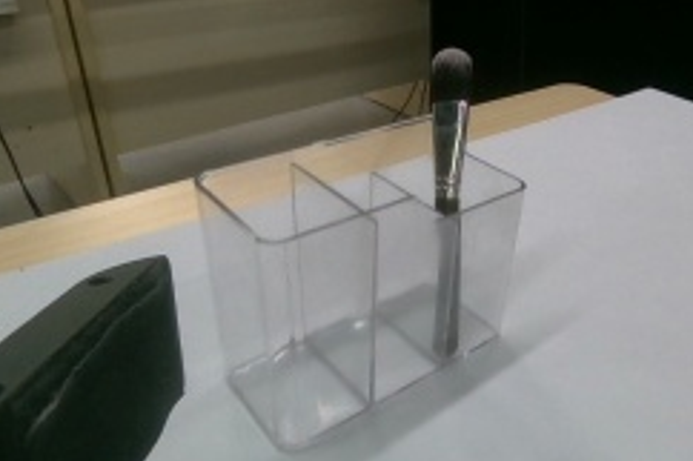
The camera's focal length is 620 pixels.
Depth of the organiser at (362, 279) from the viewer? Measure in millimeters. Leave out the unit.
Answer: 229
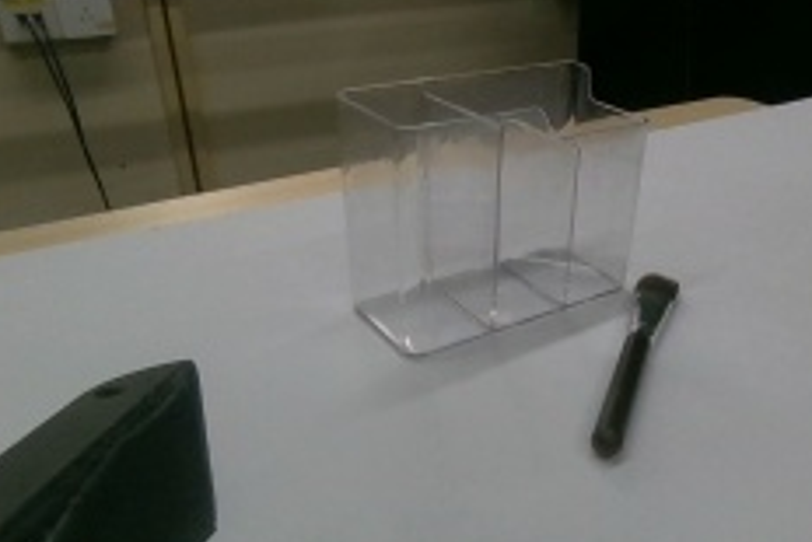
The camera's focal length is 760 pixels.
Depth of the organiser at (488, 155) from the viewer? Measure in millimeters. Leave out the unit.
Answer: 295
